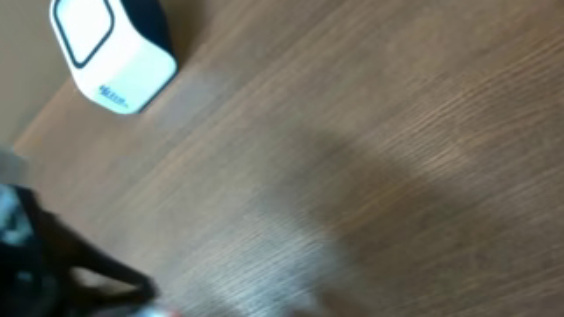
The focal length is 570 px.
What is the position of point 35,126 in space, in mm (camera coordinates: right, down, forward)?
(-324, -42, 735)

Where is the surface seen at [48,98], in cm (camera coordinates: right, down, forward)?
(-31.6, -8.1, 75.5)

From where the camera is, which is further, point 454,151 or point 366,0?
point 366,0

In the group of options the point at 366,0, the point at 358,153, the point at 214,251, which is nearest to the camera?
the point at 358,153

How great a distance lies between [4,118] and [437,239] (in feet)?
2.17

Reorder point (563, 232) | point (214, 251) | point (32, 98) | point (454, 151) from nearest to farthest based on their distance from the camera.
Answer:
point (563, 232), point (454, 151), point (214, 251), point (32, 98)

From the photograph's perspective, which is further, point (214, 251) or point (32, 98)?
point (32, 98)

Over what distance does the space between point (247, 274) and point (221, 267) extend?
29mm

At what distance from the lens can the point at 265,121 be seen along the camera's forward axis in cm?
41.7

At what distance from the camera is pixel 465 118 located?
1.000 ft

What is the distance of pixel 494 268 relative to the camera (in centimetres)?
27.2

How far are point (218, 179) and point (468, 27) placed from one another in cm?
21.2

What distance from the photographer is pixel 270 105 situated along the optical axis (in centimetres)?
41.8

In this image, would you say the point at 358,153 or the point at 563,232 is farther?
the point at 358,153

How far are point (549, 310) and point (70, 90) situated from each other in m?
0.60

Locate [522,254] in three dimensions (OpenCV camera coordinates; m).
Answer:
(0.110, 0.044, 0.265)

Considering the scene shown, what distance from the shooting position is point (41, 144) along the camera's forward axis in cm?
71.1

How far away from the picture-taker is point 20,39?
2.191 ft

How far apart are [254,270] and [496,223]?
0.547 feet

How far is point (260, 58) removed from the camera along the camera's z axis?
1.450 ft

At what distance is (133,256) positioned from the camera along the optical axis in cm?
49.1

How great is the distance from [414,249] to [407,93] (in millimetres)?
91

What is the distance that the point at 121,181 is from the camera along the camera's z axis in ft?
1.78
